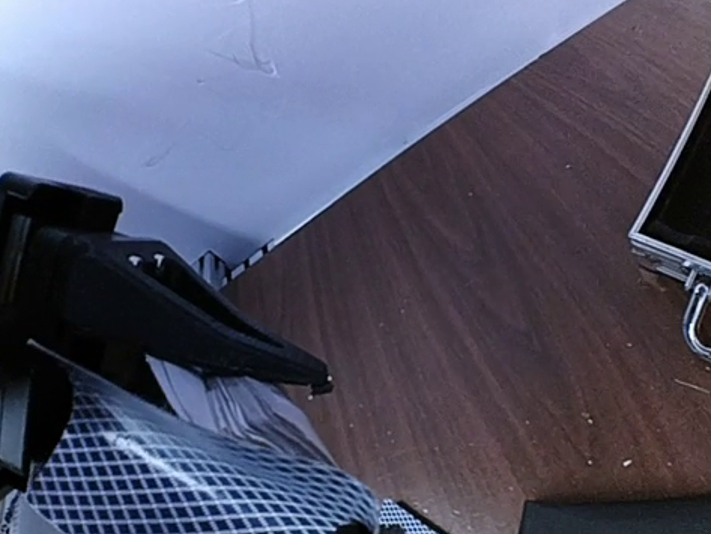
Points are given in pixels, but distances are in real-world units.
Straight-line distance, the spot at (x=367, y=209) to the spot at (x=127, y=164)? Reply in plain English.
Estimated: 28.0 cm.
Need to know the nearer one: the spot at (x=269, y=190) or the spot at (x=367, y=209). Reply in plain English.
Going with the spot at (x=367, y=209).
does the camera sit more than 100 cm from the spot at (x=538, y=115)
No
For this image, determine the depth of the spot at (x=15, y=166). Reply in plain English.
49.5 cm, roughly.
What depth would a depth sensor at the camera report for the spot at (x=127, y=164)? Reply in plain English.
Its depth is about 53.2 cm.
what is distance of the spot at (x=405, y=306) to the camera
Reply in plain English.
It's 39.6 cm away.
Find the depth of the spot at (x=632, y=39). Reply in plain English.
It's 40.1 cm away.
